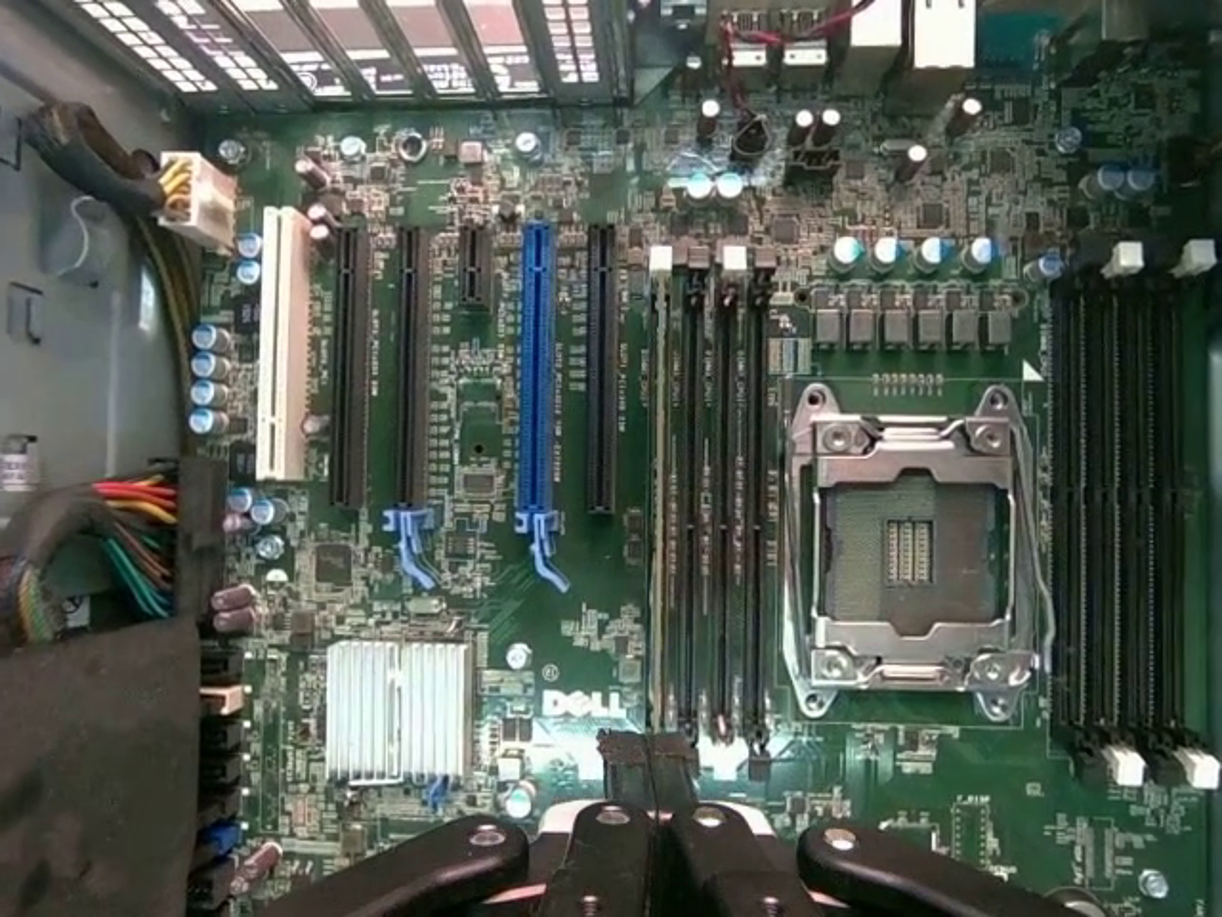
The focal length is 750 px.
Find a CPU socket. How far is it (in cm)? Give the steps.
Position in the image: (913, 591)
Endpoints: (911, 690), (916, 417)
Apparent span = sqrt((916 - 911)^2 + (690 - 417)^2) = 273 px
True span: about 8.4 cm
Depth = focal length * true span / apparent span = 750 * 8.4 / 273 = 23.1 cm
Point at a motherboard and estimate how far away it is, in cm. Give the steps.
Position in the image: (715, 421)
Endpoints: (234, 491), (1202, 483)
Apparent span = sqrt((1202 - 234)^2 + (491 - 483)^2) = 968 px
True span: about 30.6 cm
Depth = focal length * true span / apparent span = 750 * 30.6 / 968 = 23.7 cm
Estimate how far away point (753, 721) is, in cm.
23.5
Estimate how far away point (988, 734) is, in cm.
23.3
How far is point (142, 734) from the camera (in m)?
0.199
